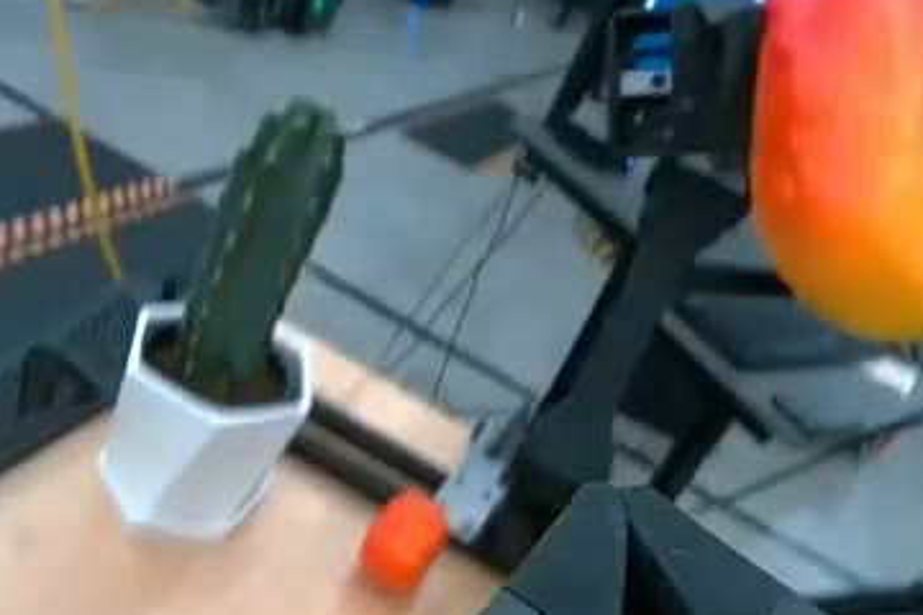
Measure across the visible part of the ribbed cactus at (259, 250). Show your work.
Real size ≈ 6.1 cm
Edge pixels: (209, 236), (303, 263)
Apparent size = √((303 - 209)² + (263 - 236)²) = 98 px
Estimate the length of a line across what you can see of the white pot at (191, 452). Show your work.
Real size ≈ 12.2 cm
Edge pixels: (115, 402), (286, 447)
Apparent size = √((286 - 115)² + (447 - 402)²) = 177 px
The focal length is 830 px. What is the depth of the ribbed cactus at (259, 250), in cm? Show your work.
Depth = focal length × real size / apparent size = 830 × 6.1 / 98 = 51.7 cm
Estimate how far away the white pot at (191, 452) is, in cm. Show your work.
Depth = focal length × real size / apparent size = 830 × 12.2 / 177 = 57.2 cm
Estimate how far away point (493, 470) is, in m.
0.836
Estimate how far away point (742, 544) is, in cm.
248.2
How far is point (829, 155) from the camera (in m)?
0.220
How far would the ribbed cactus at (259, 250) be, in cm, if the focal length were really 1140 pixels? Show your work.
Depth = focal length × real size / apparent size = 1140 × 6.1 / 98 = 71.0 cm
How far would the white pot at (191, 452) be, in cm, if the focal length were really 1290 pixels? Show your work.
Depth = focal length × real size / apparent size = 1290 × 12.2 / 177 = 88.9 cm
